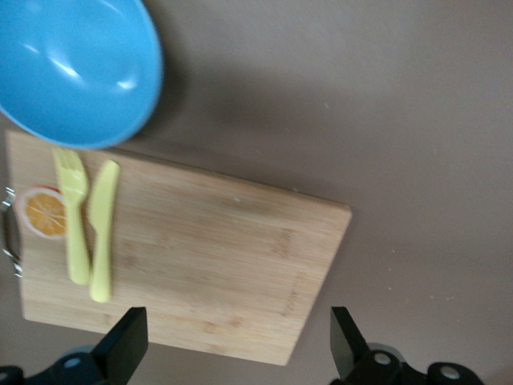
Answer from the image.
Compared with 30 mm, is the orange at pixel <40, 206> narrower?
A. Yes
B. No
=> B
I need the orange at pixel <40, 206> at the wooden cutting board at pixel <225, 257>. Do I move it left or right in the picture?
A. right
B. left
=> A
